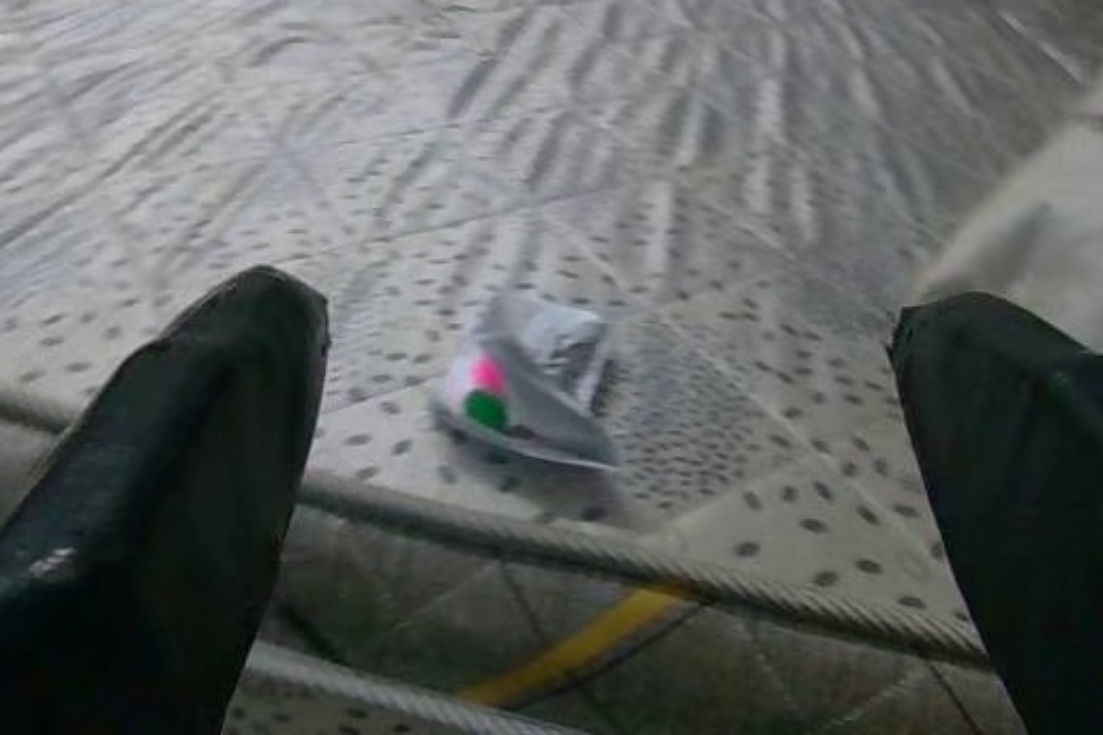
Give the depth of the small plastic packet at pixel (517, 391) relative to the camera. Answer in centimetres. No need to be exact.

About 31 centimetres.

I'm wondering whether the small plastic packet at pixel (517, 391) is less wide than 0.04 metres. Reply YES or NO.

NO

